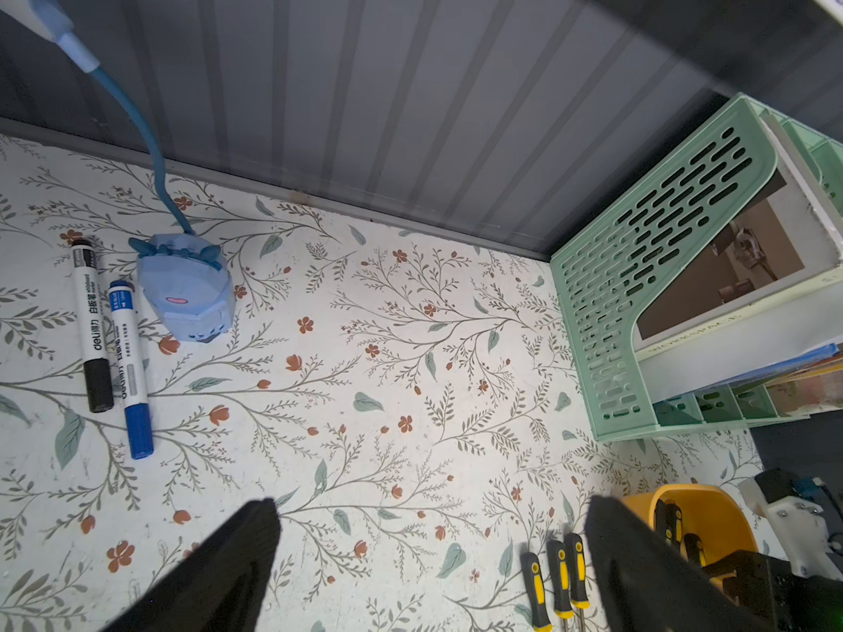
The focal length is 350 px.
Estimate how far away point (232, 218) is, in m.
0.378
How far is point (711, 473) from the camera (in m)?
0.500
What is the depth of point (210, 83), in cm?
33.1
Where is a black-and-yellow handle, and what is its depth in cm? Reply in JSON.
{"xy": [531, 562], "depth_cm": 34.7}
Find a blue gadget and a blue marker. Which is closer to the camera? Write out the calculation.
Blue gadget: pixel (187, 288), depth ≈ 25.5 cm
Blue marker: pixel (120, 290), depth ≈ 29.8 cm
Compare the depths: 25.5 < 29.8
Closer: blue gadget
